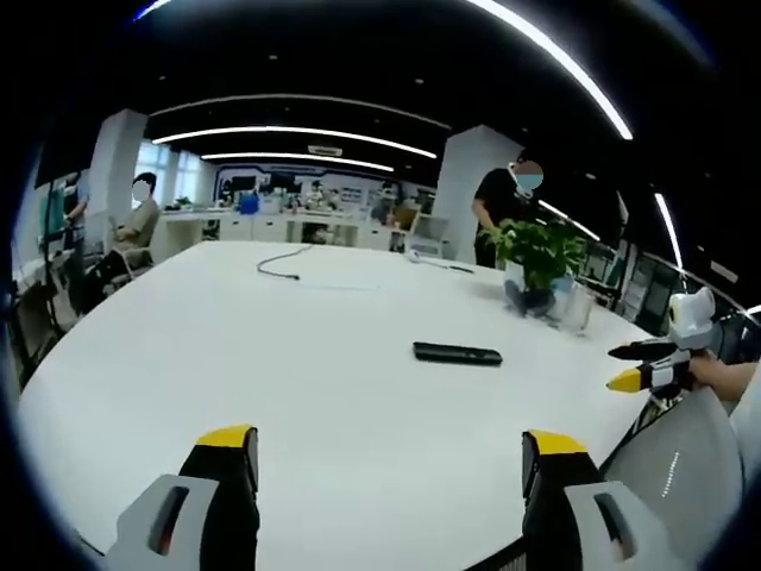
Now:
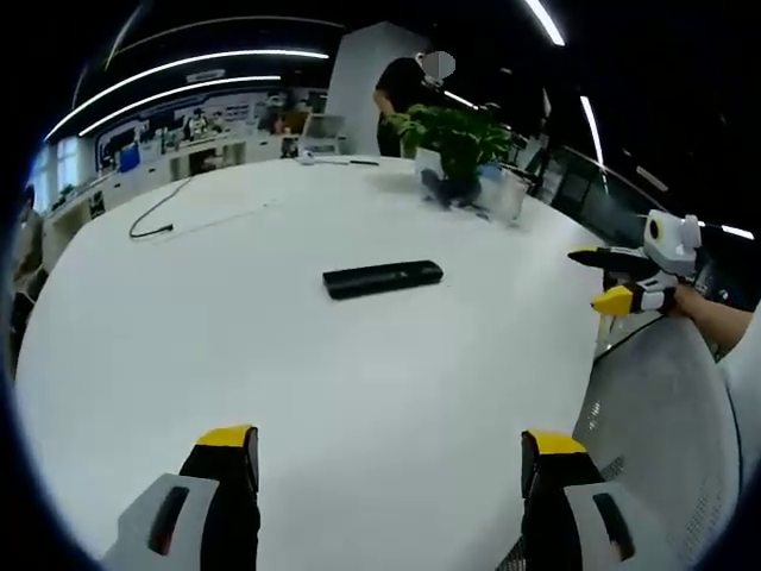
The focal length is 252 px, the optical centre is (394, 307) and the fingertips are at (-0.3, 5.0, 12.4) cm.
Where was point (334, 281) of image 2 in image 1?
[421, 348]
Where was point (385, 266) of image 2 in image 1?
[460, 348]
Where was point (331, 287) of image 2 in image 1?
[417, 351]
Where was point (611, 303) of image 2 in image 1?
[623, 383]
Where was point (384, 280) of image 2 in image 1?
[457, 356]
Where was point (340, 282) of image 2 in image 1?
[425, 349]
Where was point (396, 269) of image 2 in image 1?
[468, 351]
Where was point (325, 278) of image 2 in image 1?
[414, 345]
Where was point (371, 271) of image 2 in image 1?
[449, 348]
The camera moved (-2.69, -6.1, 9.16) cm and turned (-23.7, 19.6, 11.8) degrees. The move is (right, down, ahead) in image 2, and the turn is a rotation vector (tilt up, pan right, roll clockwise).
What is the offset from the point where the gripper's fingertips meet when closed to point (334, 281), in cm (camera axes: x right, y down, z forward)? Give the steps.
Same point in image 1: (421, 348)
Lens distortion: small
Corrected for the turn = (421, 348) rotated by (23.7, -19.6, -11.8) degrees = (329, 244)
Disparity in y = 244 - 281 = -37 px
Pixels from centre = 244 - 307 = -63 px
Depth = (focal length * move down - pixels from centre * move ahead) / disparity = (252 * (-6.1) - (-63) * 9.16) / (-37) = (-1537.2 - (-577.08)) / (-37) = -960.12 / (-37) = 25.9 cm
Right of the camera ≈ -6.3 cm
Down from the camera ≈ -2.8 cm
Offset = (right, down, depth) - fingertips = (-6.3, -2.8, 25.9) - (-0.3, 5.0, 12.4) = (-6.0, -7.8, 13.5) cm
Between the fingers? no
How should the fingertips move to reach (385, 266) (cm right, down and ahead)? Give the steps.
Same point in image 1: (460, 348)
Lens distortion: small
Corrected for the turn = (460, 348) rotated by (23.7, -19.6, -11.8) degrees = (368, 237)
Disparity in y = 237 - 266 = -29 px
Pixels from centre = 237 - 307 = -70 px
Depth = (focal length * move down - pixels from centre * move ahead) / disparity = (252 * (-6.1) - (-70) * 9.16) / (-29) = (-1537.2 - (-641.2)) / (-29) = -896 / (-29) = 30.9 cm
Right of the camera = (x - centre x) * depth / focal length = (385 - 394) * 30.9 / 252 = -1.1 cm
Down from the camera = (y - centre y) * depth / focal length = (266 - 307) * 30.9 / 252 = -5.0 cm
Offset = (right, down, depth) - fingertips = (-1.1, -5.0, 30.9) - (-0.3, 5.0, 12.4) = (-0.8, -10.0, 18.5) cm
Between the fingers? no
